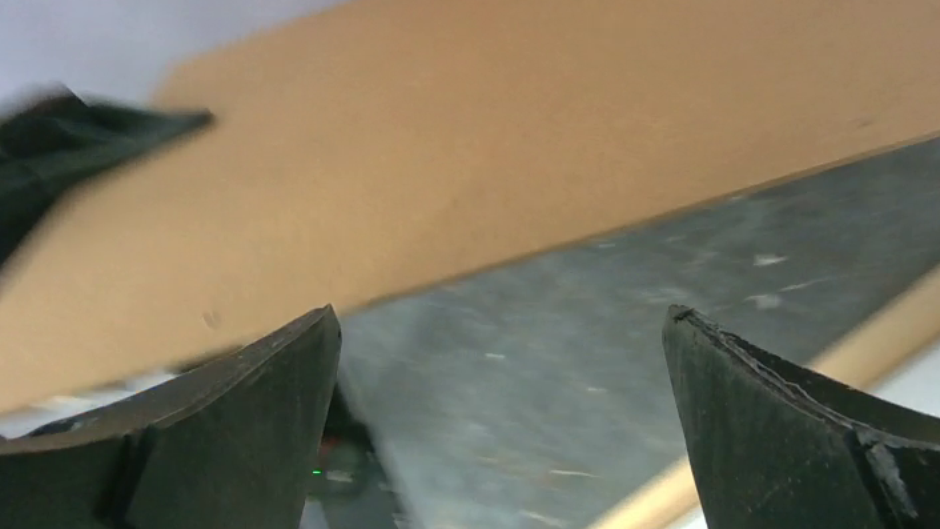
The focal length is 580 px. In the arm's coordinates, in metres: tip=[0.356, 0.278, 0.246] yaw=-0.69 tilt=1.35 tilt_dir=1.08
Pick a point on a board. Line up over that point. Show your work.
Board: pixel (543, 119)
Where the gripper would land: (787, 407)
Error right in the image ≈ -0.009 m
Error up in the image ≈ 0.085 m
Image right, in the arm's axes = (cos(yaw), sin(yaw)) = (cos(-0.69), sin(-0.69)) = (0.771, -0.637)
Image up, in the arm's axes = (-sin(yaw), cos(yaw)) = (0.637, 0.771)
Move = error right * image right + error up * image up = -0.009 * (0.771, -0.637) + 0.085 * (0.637, 0.771) = (0.047, 0.071) m
Target = tip + move = (0.356, 0.278) + (0.047, 0.071) = (0.403, 0.349) m
Length of the move = sqrt(0.047^2 + 0.071^2) = 0.085 m
Lined up before moving (within 0.02 m)? 0.085 >= 0.02, so no
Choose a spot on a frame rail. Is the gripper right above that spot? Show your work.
Frame rail: pixel (903, 319)
Where the gripper would land: (787, 407)
Error right in the image ≈ 0.065 m
Error up in the image ≈ 0.036 m
Image right, in the arm's axes = (cos(yaw), sin(yaw)) = (cos(-0.69), sin(-0.69)) = (0.771, -0.637)
Image up, in the arm's axes = (-sin(yaw), cos(yaw)) = (0.637, 0.771)
Move = error right * image right + error up * image up = 0.065 * (0.771, -0.637) + 0.036 * (0.637, 0.771) = (0.073, -0.014) m
Target = tip + move = (0.356, 0.278) + (0.073, -0.014) = (0.429, 0.264) m
Length of the move = sqrt(0.073^2 + (-0.014)^2) = 0.074 m
Lined up (within 0.02 m)? 0.074 >= 0.02, so no
